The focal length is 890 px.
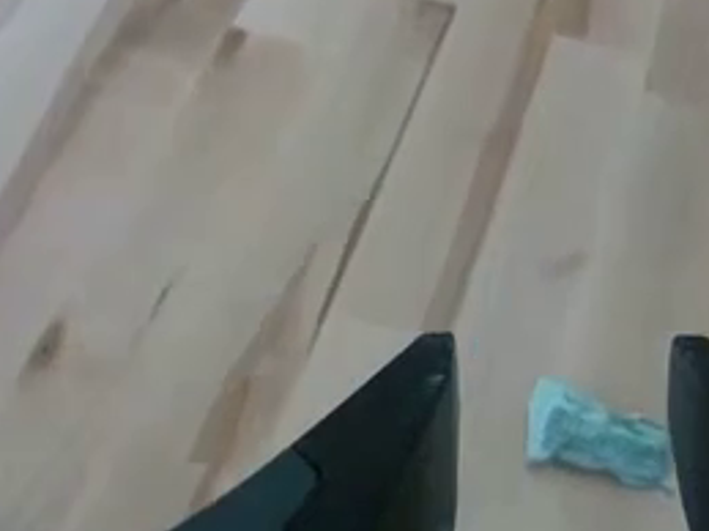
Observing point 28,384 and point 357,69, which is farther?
point 357,69

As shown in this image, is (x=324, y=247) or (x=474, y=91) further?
(x=474, y=91)

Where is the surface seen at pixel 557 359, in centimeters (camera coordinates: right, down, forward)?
(7.0, 3.2, 30.1)

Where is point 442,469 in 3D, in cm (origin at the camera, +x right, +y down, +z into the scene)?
(0.9, 2.0, 8.8)

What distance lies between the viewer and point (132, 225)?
0.336m

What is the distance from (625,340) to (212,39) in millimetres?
211

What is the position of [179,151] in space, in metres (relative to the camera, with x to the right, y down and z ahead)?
(-0.066, -0.044, 0.352)

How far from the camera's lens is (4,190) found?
0.347 meters

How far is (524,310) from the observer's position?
311mm

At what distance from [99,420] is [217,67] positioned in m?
0.151

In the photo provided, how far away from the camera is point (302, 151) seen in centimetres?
34.9

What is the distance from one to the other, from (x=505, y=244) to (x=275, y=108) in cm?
10.9

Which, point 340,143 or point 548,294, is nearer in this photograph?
point 548,294

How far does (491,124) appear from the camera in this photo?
0.352m

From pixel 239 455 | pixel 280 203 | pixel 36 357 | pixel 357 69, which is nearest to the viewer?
pixel 239 455

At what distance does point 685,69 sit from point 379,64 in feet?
0.431

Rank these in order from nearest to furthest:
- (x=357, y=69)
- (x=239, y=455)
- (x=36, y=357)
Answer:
1. (x=239, y=455)
2. (x=36, y=357)
3. (x=357, y=69)

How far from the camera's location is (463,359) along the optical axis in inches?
11.94

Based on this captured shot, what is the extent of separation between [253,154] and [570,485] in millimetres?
171

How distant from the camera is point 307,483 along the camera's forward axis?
71mm

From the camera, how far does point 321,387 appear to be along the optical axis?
0.990 ft

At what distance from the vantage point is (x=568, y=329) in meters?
0.307

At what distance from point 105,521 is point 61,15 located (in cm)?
21.7
